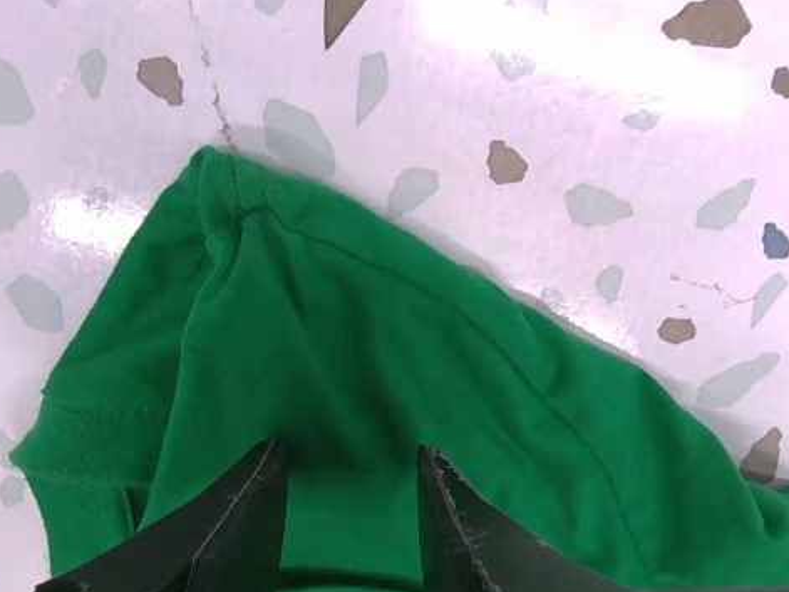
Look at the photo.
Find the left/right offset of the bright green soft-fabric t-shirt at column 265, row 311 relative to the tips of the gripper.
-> left: 19mm
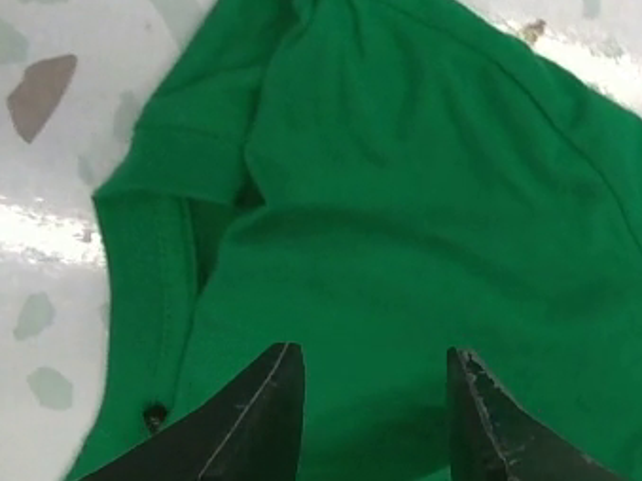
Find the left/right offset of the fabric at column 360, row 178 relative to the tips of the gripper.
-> left: 7mm
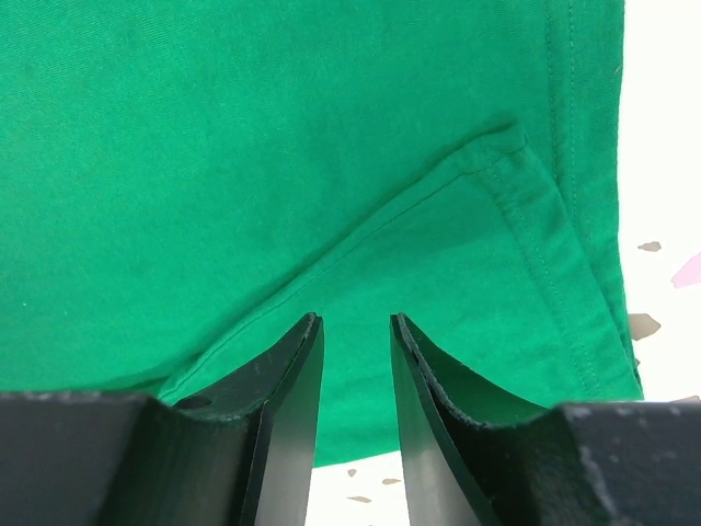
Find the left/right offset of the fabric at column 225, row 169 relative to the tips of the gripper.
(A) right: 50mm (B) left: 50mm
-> B
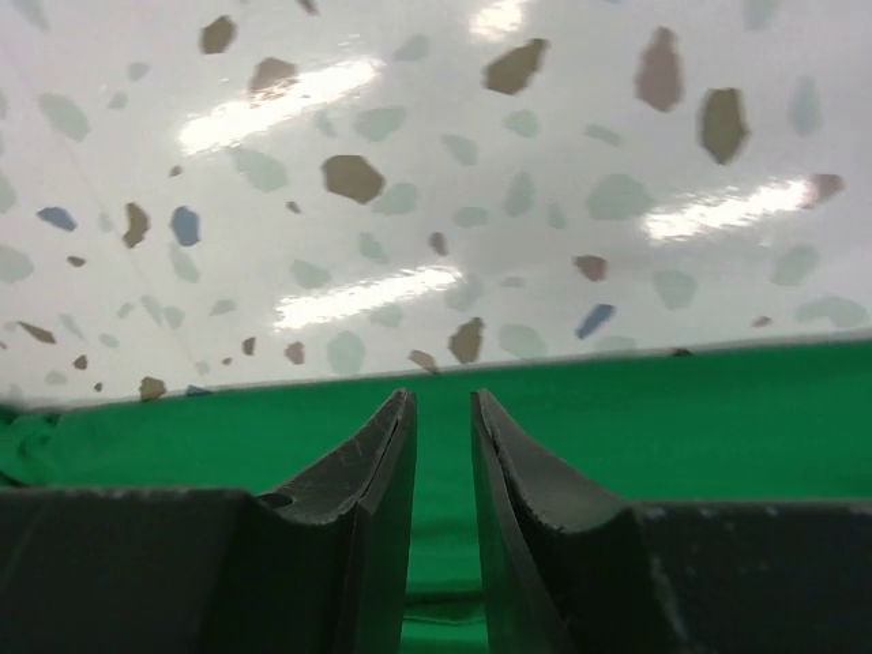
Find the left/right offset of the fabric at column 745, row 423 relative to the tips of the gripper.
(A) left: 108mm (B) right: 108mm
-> B
